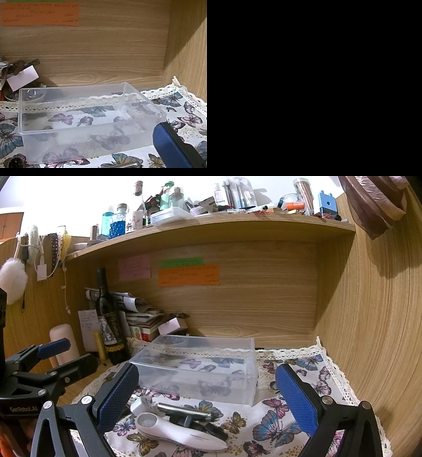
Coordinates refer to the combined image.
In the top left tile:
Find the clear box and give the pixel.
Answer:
[91, 117]

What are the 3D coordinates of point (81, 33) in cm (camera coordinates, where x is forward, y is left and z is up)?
(49.6, 5.7, 13.8)

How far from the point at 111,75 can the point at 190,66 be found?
0.25 m

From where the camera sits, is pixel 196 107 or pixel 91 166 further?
pixel 196 107

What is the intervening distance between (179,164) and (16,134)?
13.15 inches

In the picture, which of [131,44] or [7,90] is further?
[131,44]

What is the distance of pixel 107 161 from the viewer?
30.8 centimetres

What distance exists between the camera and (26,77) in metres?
0.41

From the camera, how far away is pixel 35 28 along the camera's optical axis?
442mm

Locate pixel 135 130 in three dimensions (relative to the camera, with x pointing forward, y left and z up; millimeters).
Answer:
(323, -58, -82)

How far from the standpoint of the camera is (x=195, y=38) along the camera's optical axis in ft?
1.62

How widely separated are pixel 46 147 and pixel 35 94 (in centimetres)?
16.1

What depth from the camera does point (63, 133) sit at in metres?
0.27

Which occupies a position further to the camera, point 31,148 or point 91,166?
point 91,166

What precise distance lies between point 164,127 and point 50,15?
43.0 cm

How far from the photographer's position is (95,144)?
0.30m

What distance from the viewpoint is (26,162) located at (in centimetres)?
27.7

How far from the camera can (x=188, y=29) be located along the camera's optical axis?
1.693 feet
